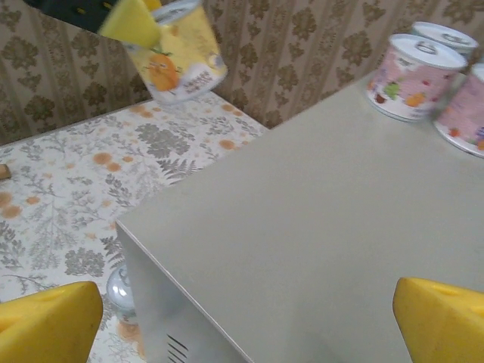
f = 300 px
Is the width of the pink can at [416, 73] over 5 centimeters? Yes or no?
yes
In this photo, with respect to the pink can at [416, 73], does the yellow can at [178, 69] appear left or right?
left
